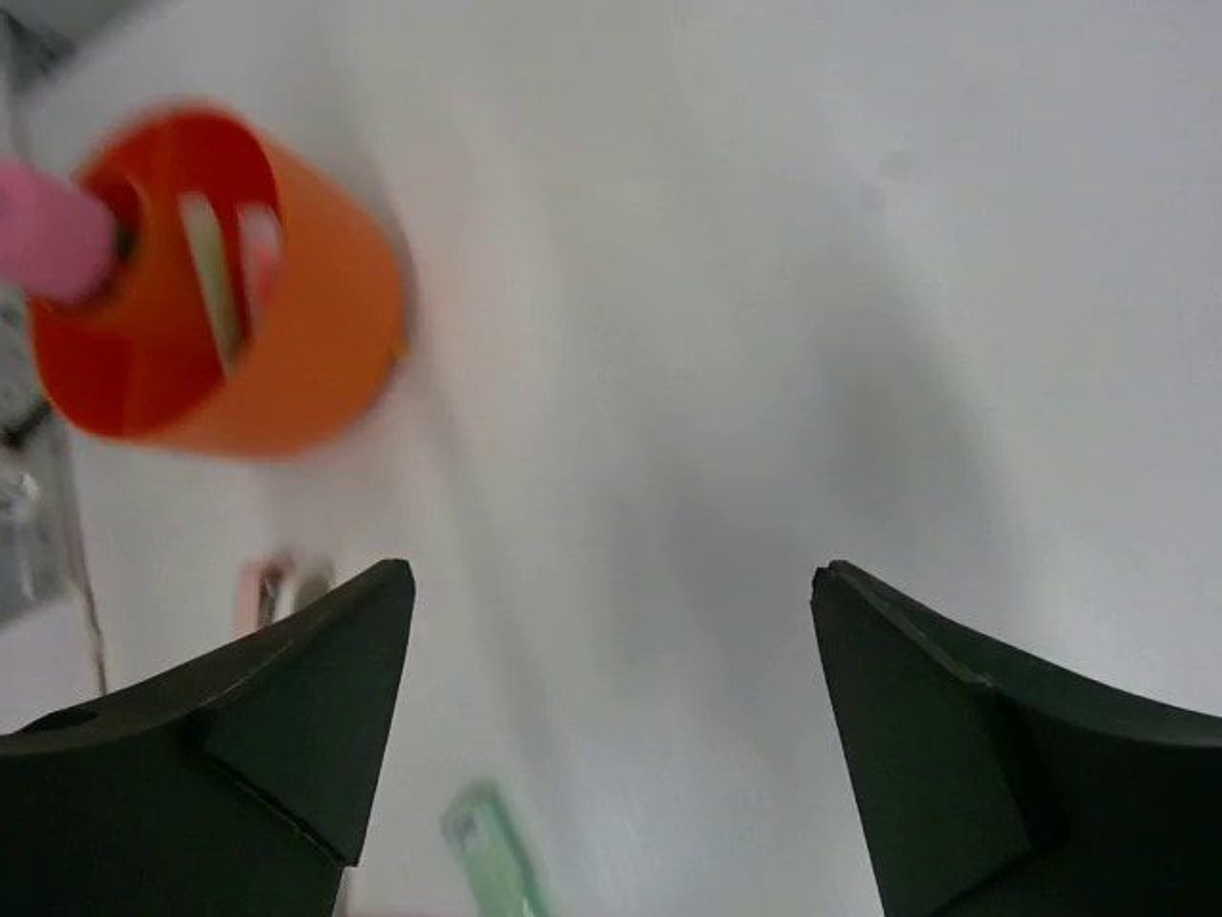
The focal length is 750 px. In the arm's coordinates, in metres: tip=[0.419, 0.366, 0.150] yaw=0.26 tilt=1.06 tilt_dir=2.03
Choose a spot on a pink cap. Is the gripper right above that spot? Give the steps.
Pink cap: at (58, 230)
Where the gripper would land: (753, 586)
Gap right in the picture ≈ -0.219 m
Gap up in the picture ≈ 0.127 m
Picture right, in the arm's axes = (cos(yaw), sin(yaw)) = (cos(0.26), sin(0.26)) = (0.966, 0.257)
Picture up, in the arm's axes = (-sin(yaw), cos(yaw)) = (-0.257, 0.966)
Move = gap right × picture right + gap up × picture up = -0.219 × (0.966, 0.257) + 0.127 × (-0.257, 0.966) = (-0.244, 0.066) m
Target = tip + move = (0.419, 0.366) + (-0.244, 0.066) = (0.175, 0.432) m
Length of the move = √((-0.244)² + 0.066²) = 0.253 m
Lined up (within 0.02 m)? 0.253 ≥ 0.02, so no
